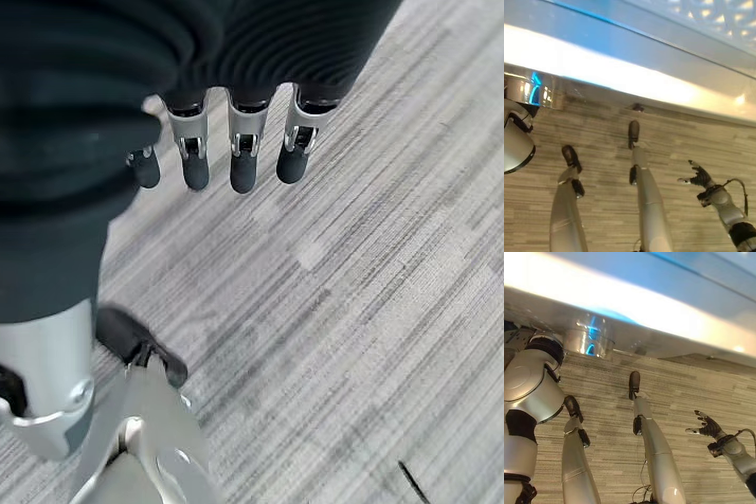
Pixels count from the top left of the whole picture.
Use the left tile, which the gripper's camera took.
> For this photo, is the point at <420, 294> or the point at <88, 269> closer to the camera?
the point at <88, 269>
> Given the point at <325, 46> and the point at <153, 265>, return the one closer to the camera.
the point at <325, 46>
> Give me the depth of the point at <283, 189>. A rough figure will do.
67 centimeters
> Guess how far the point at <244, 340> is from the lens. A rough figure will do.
59 centimeters
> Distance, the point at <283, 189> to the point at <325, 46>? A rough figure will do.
60 centimeters
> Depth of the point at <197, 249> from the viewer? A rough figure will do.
62 centimeters
